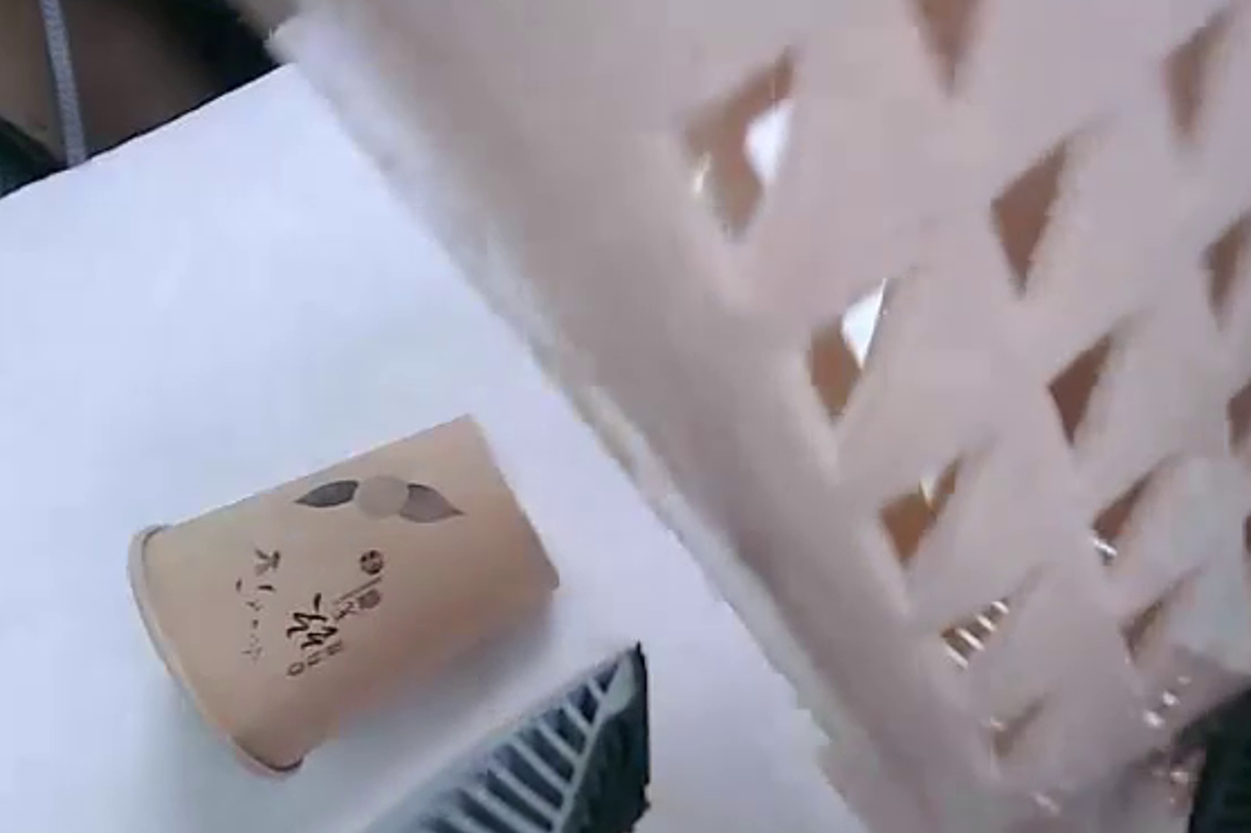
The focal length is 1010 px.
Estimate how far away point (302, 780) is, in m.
0.288
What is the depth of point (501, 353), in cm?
32.6
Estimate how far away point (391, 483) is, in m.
0.252
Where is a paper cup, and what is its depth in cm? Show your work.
Location: (302, 600)
Edges: (287, 483), (398, 686)
Size in the image = sqrt((398 - 287)^2 + (686 - 483)^2) = 231 px
Actual size ≈ 5.8 cm
Depth = focal length * actual size / size in the image = 1010 * 5.8 / 231 = 25.4 cm
